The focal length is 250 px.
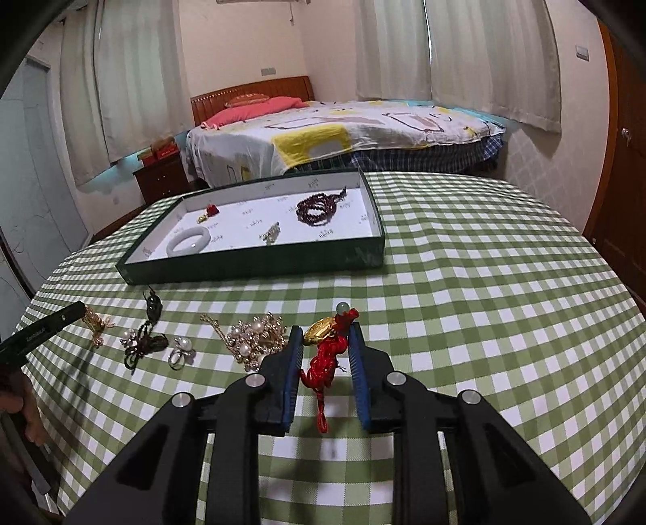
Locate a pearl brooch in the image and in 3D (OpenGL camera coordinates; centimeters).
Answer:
(252,339), at (-5.5, -5.0, -17.5)

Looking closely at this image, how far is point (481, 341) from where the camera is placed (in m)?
0.157

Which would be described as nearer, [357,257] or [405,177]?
[357,257]

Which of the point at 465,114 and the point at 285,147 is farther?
the point at 465,114

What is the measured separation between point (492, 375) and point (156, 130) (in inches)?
105.95

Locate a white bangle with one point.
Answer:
[189,246]

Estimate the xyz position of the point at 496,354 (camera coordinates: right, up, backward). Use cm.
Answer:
(12.7, -6.2, -14.6)

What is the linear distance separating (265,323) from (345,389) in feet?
0.255

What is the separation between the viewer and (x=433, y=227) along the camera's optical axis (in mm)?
280

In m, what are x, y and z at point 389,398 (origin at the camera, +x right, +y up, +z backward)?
(0.020, -0.041, -0.071)

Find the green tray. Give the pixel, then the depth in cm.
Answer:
[250,266], 23.4 cm

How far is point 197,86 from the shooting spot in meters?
1.707

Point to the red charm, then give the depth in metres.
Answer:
(328,355), 0.115 metres

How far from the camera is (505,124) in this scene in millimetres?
1024

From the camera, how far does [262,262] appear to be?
230mm

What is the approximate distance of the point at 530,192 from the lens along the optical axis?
112.5 cm

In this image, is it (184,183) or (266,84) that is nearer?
(184,183)

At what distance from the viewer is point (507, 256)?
0.743 ft

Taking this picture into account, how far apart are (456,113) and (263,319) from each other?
159.8 centimetres

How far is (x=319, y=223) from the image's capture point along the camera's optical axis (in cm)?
31.1

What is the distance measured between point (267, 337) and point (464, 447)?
152 millimetres
